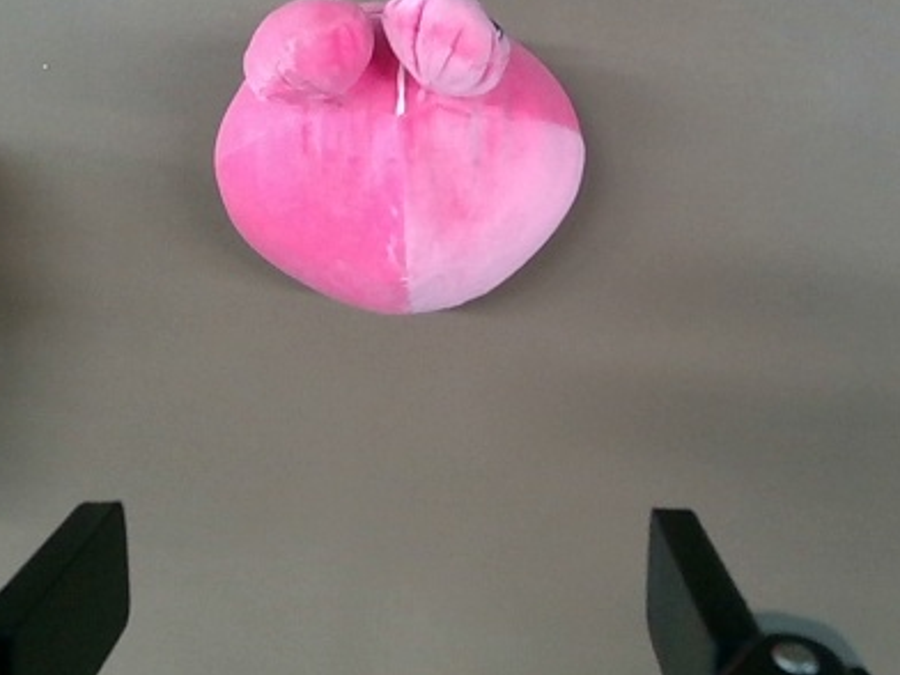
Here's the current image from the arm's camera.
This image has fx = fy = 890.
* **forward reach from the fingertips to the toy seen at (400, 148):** 0.244m
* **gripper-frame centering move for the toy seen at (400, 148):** left: 0.012m, then up: 0.059m
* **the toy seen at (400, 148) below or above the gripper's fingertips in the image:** above
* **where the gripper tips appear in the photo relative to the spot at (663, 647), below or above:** above
